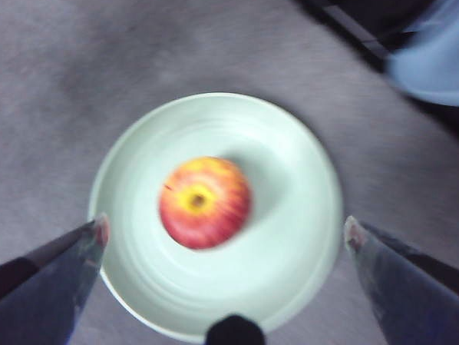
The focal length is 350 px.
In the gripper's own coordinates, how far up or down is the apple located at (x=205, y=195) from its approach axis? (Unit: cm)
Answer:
Go 3.3 centimeters down.
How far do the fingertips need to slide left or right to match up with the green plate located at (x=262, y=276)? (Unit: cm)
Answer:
Approximately 2.7 centimeters to the right.
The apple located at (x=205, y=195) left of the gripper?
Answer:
Yes
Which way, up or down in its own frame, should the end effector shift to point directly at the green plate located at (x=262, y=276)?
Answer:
It's down in the gripper's frame.
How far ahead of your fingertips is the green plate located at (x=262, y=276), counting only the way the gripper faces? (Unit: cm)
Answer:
That'd be 11.6 centimeters.
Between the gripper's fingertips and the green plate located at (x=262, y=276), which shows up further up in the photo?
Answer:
The gripper's fingertips are further up in the photo.
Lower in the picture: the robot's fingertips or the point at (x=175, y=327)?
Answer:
The point at (x=175, y=327) is lower in the picture.
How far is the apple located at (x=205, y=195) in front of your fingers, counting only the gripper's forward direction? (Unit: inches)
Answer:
Approximately 3.6 inches.
